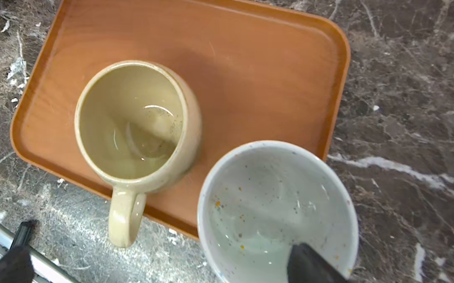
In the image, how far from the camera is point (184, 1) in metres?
0.296

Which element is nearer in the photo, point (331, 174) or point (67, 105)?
point (331, 174)

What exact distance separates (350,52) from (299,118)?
7.8 centimetres

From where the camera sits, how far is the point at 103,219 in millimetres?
276

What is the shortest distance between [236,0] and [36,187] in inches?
11.05

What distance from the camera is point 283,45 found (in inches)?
11.62

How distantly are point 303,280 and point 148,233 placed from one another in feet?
0.693

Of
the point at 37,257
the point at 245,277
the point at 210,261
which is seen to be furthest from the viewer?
the point at 37,257

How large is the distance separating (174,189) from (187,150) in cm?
8.6

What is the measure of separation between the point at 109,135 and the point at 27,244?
14.5cm

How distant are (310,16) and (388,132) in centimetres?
11.9

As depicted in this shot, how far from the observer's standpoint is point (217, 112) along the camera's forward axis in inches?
11.29

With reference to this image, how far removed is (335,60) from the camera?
0.967ft

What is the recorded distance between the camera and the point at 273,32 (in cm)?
29.6

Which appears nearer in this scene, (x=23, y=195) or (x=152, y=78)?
(x=152, y=78)

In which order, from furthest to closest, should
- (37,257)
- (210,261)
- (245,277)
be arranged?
(37,257), (245,277), (210,261)

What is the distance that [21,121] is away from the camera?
0.274m

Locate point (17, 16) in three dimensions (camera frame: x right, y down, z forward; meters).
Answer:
(-0.259, -0.144, 0.291)

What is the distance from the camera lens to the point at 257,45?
0.295 metres

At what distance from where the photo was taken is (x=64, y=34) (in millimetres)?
288

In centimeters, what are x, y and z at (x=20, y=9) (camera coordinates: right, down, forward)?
(-25.6, -15.4, 29.2)

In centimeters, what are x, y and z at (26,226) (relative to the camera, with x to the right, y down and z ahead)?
(-19.9, 8.2, 26.0)

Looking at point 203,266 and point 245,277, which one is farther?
point 203,266
